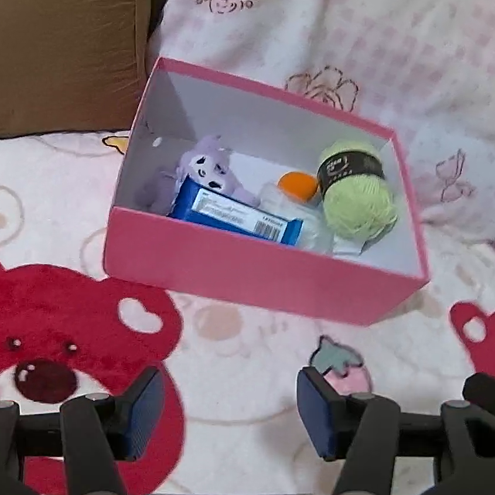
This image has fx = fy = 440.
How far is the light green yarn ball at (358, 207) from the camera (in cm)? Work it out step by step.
True size ≈ 7.3 cm
Opposite edges: (344, 178), (374, 238)
Size in the image = √((374 - 344)² + (238 - 178)²) = 67 px
Distance = focal length · true size / size in the image = 440 · 7.3 / 67 = 47.9 cm
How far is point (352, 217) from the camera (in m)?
0.449
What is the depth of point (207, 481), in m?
0.333
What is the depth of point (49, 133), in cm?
46.4
